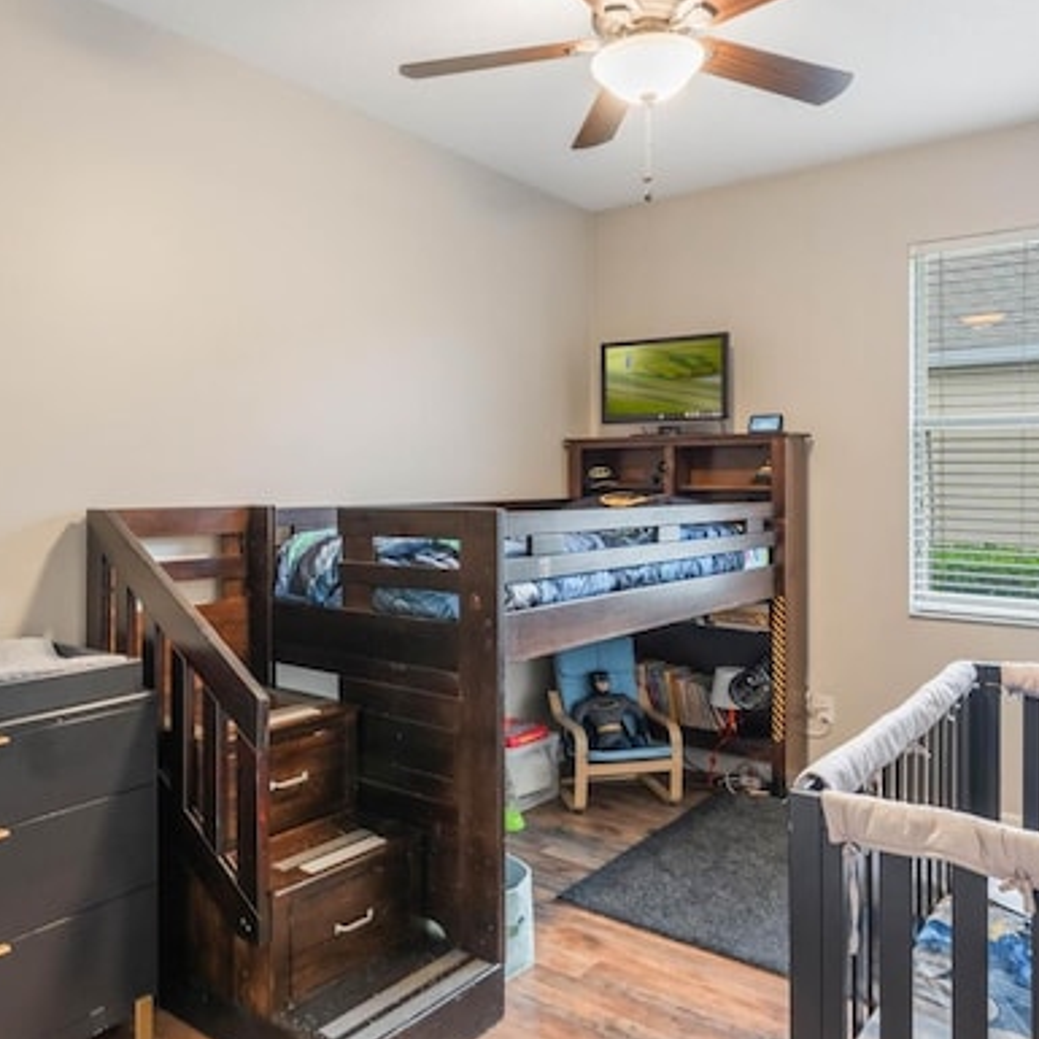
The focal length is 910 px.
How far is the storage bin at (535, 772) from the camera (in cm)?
355.3
